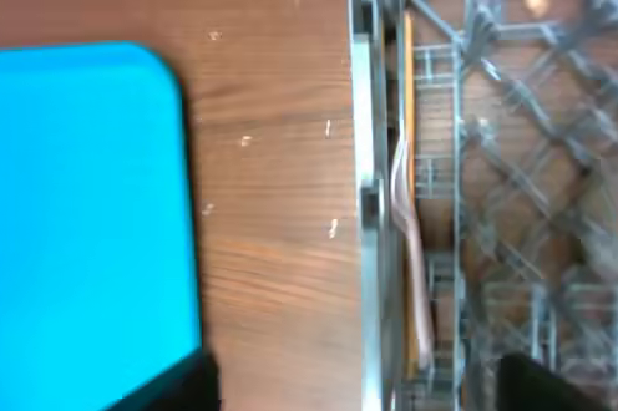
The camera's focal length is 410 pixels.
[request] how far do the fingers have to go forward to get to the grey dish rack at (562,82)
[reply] 206 mm
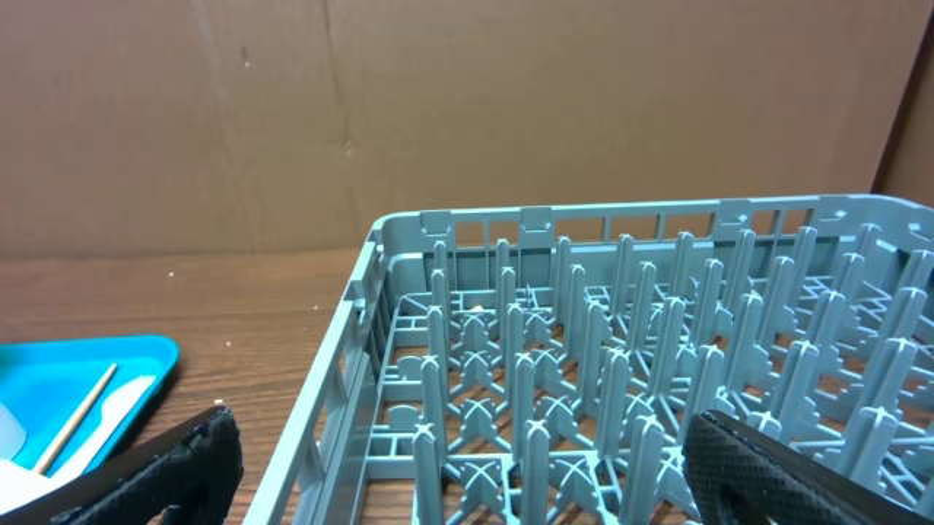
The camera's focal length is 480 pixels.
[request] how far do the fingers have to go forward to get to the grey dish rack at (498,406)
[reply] 196 mm
